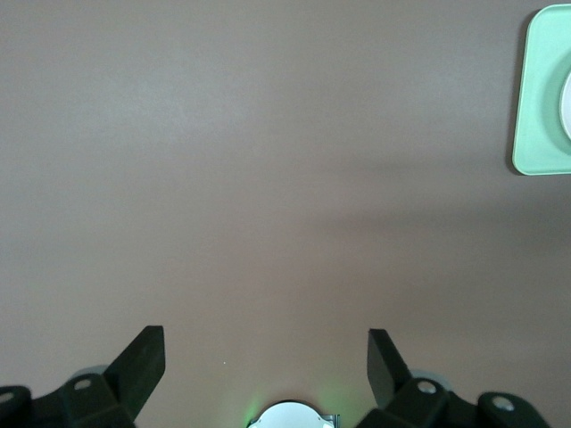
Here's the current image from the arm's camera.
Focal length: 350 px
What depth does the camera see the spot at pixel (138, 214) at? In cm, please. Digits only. 62.6
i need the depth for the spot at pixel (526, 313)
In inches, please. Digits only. 26.4
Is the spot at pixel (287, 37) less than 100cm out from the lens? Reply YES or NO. YES
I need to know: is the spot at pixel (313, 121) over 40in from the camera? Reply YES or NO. NO
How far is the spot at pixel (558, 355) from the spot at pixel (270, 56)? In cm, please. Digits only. 79.9
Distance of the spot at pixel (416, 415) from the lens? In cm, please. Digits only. 9.1
